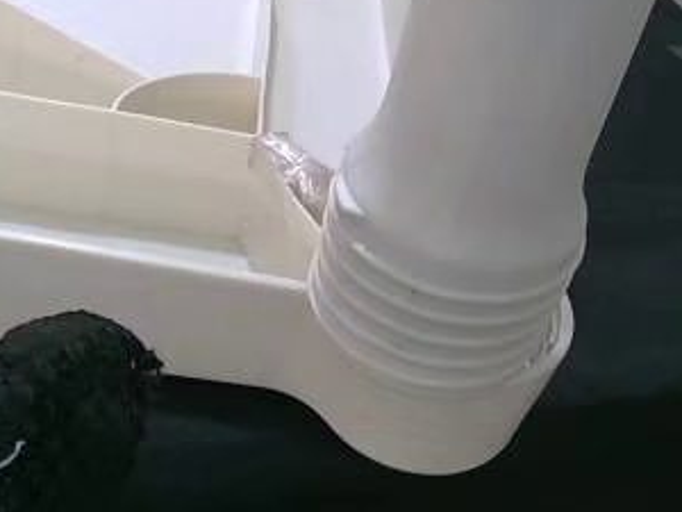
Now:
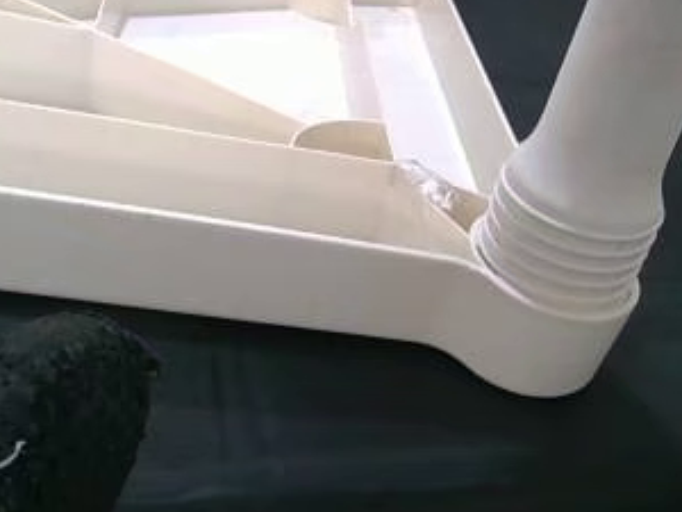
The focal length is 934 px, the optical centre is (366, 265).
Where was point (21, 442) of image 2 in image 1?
on the gripper
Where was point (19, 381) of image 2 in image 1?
on the gripper
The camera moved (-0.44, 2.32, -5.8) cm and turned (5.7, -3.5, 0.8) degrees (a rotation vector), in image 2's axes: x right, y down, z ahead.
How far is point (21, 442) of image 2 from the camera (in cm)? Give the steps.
In image 1: it moves with the camera, so can't triangulate
Depth ≈ 7.1 cm
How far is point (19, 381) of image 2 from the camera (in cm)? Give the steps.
In image 1: it moves with the camera, so can't triangulate
Depth ≈ 7.6 cm
